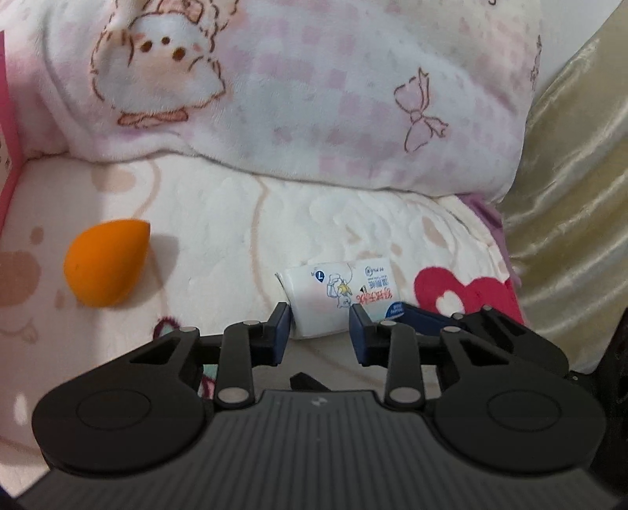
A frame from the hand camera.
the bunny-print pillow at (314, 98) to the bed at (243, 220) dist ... 4.0 inches
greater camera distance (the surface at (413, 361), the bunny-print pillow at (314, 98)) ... the bunny-print pillow at (314, 98)
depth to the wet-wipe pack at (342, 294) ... 6.5 inches
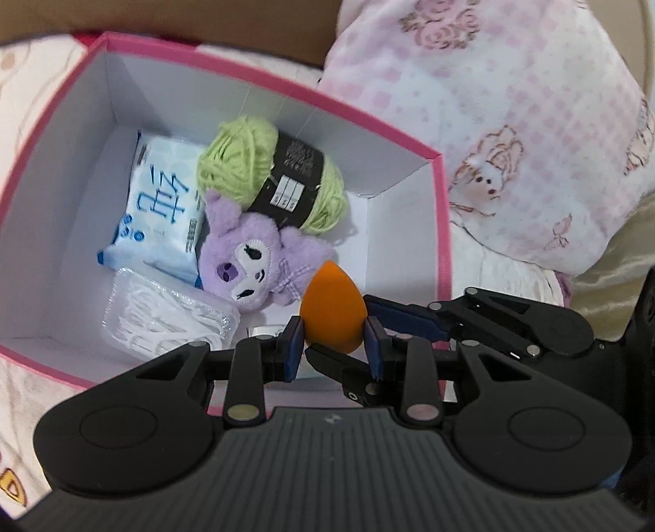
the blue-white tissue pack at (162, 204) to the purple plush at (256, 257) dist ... 3.4 inches
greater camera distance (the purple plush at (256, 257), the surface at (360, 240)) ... the surface at (360, 240)
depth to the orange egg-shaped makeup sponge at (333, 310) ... 6.2 inches
